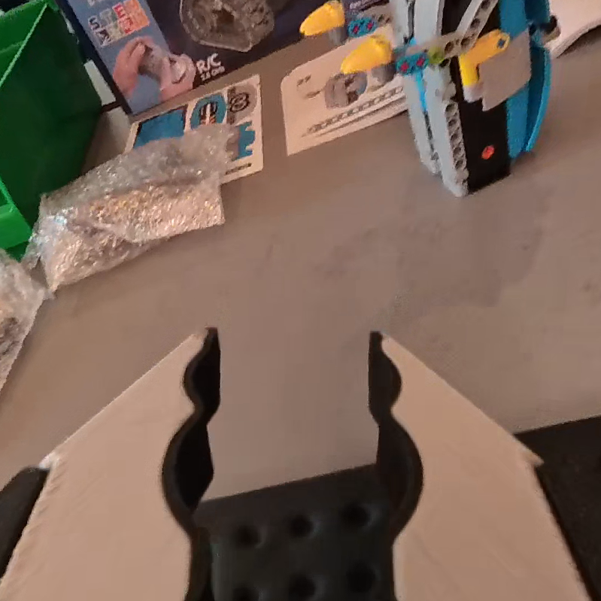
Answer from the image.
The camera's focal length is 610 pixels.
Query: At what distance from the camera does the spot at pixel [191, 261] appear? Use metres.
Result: 0.405 metres
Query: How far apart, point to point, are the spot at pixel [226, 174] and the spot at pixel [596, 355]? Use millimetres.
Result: 306 millimetres
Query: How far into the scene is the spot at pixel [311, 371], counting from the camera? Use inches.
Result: 11.7 inches
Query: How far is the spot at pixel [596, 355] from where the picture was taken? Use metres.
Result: 0.250 metres
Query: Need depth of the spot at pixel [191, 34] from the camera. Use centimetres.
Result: 58.8 centimetres
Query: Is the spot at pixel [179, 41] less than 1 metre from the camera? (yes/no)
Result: yes
